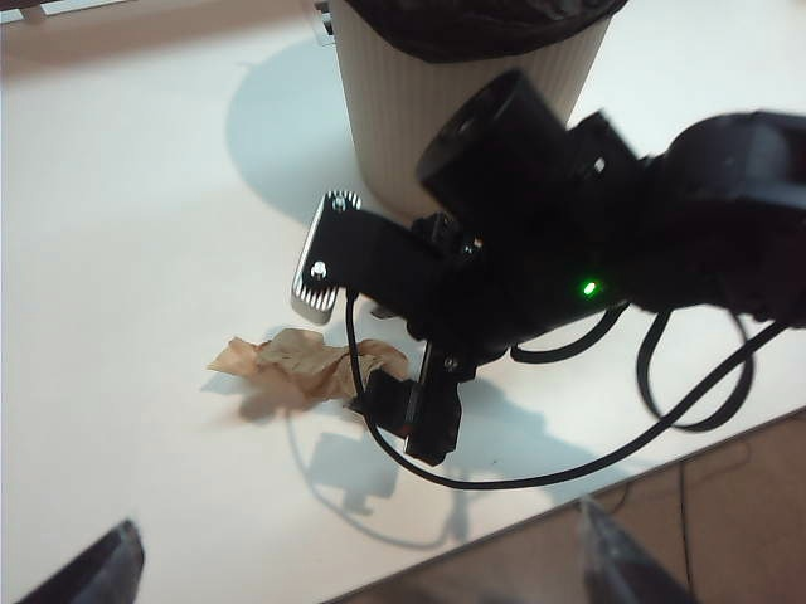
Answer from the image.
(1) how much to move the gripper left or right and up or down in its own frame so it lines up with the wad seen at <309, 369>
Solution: left by 7.3 cm, then down by 17.4 cm
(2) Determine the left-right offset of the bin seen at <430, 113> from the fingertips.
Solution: right by 1.7 cm
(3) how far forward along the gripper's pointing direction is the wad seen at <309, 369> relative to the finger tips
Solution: 28.9 cm
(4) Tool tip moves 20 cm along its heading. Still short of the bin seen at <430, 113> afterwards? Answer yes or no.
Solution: yes
